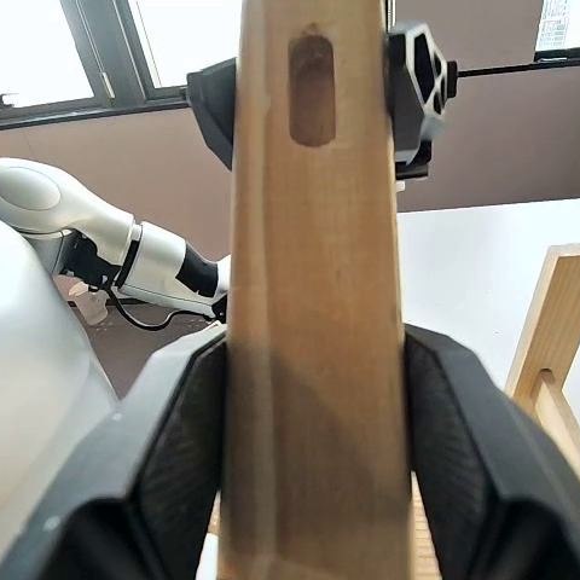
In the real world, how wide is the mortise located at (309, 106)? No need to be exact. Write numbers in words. Twelve millimetres
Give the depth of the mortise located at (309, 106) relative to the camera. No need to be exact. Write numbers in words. Ninety-four millimetres
